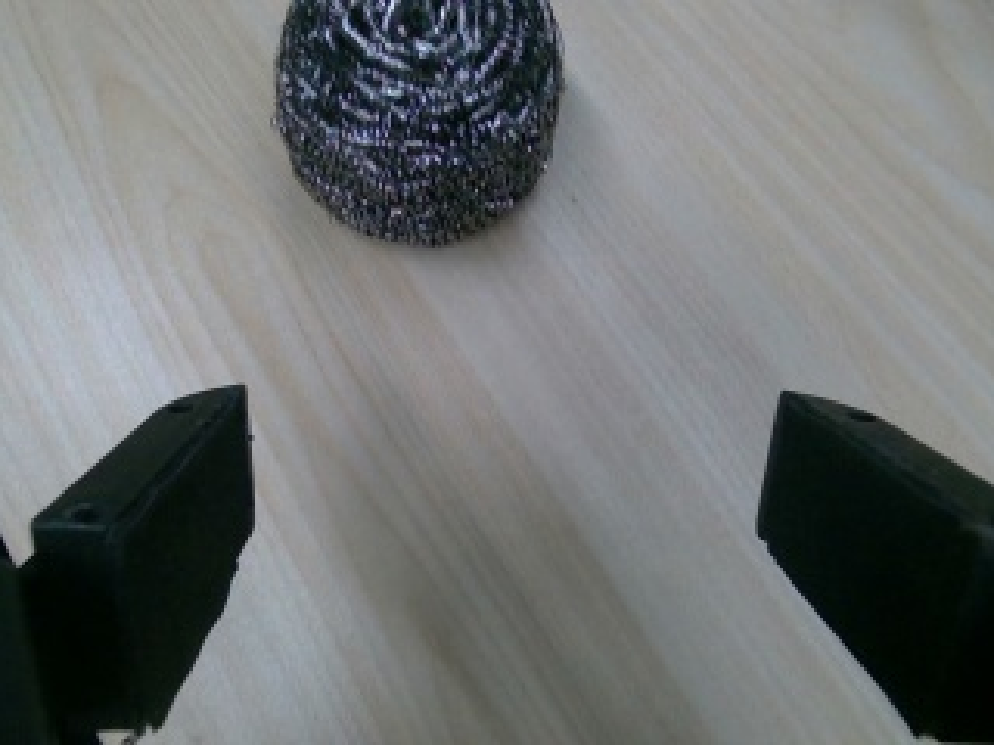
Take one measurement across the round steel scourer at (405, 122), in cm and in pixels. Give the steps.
Physical size ≈ 5.5 cm
Opposite edges: (278, 122), (554, 122)
Apparent size = 554 - 278 = 276 px
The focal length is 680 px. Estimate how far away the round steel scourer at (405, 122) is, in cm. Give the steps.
Depth = focal length * physical size / apparent size = 680 * 5.5 / 276 = 13.6 cm
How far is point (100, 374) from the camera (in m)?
0.153
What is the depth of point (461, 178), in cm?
13.1
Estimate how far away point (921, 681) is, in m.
0.068
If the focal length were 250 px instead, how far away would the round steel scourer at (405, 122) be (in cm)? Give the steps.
Depth = focal length * physical size / apparent size = 250 * 5.5 / 276 = 5.0 cm
